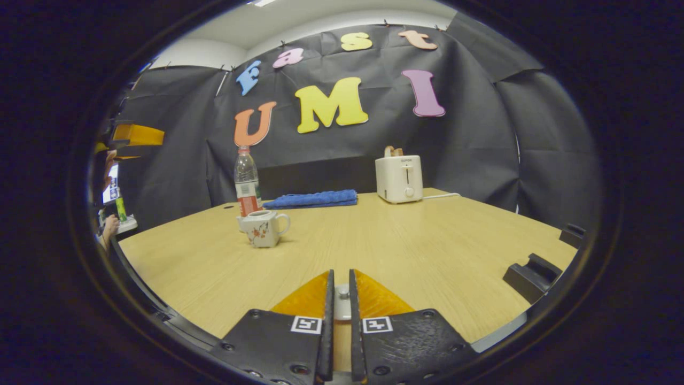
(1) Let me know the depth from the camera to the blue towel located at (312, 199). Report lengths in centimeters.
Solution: The blue towel located at (312, 199) appears at a camera distance of 61.1 cm.
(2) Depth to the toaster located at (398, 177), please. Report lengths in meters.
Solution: The toaster located at (398, 177) has a depth from the camera of 0.518 m.
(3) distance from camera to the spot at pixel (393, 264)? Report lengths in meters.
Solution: The spot at pixel (393, 264) sits 0.210 m from the camera.
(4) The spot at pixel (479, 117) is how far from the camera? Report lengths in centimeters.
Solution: In this image, the depth of the spot at pixel (479, 117) is roughly 53.8 cm.
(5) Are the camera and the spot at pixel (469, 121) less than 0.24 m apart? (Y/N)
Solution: N
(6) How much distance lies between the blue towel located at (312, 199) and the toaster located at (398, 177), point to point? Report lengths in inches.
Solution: The real-world distance between the blue towel located at (312, 199) and the toaster located at (398, 177) is approximately 12.1 in.
